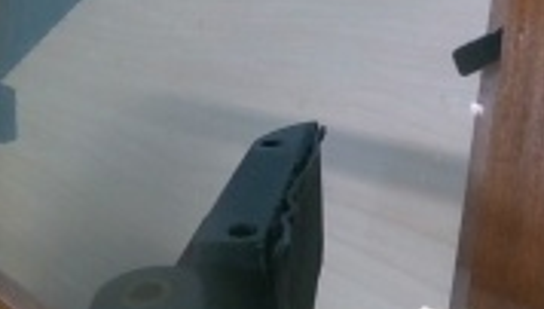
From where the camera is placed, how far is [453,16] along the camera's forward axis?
10.7 cm

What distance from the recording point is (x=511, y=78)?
8.9cm

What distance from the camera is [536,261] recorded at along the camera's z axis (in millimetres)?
84

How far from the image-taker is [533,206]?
0.277 feet

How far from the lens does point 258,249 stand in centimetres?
7.5
